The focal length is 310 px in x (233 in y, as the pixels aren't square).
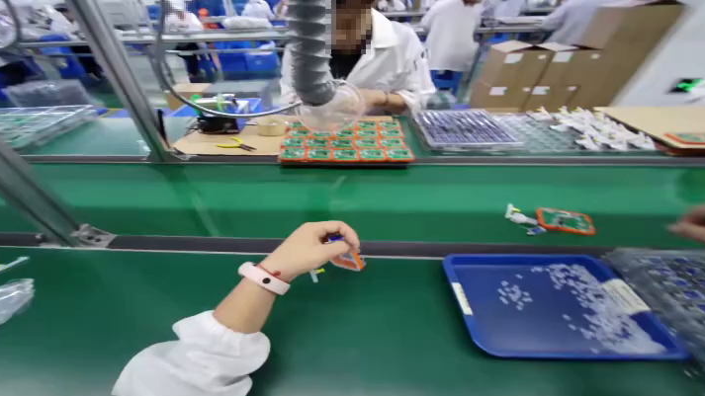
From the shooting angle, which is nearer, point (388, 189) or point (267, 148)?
point (267, 148)

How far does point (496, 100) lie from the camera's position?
2.80 metres

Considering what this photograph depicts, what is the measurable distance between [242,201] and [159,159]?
0.28 m

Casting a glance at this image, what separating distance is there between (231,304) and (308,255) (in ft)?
0.32

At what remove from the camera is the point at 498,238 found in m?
1.25

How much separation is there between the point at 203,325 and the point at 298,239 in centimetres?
14.0

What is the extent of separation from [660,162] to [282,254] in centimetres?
106.8

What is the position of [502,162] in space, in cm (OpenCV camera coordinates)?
(38.0, -12.3, 84.9)

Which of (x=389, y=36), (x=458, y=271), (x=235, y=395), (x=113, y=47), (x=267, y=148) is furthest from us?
(x=389, y=36)

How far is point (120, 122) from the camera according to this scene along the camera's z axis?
102.8 cm

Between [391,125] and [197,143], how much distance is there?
55.3 cm

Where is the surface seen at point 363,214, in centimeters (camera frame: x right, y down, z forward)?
(3.2, 7.6, 105.3)

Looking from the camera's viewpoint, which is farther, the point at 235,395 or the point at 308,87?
the point at 308,87

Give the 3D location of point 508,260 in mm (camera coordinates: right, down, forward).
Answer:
(229, 124, 493)

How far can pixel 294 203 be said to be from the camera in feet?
3.17

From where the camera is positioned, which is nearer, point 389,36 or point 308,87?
point 308,87

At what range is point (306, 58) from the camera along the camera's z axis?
1.789ft

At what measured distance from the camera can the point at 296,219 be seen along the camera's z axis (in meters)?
1.05

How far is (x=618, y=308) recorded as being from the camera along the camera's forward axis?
17.53 inches

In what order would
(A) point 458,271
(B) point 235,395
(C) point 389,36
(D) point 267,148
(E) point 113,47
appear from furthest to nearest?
(C) point 389,36 > (D) point 267,148 > (E) point 113,47 > (A) point 458,271 > (B) point 235,395

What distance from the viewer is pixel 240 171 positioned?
826mm

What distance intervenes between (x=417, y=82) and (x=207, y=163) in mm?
766

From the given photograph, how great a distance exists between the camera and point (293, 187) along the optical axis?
906mm
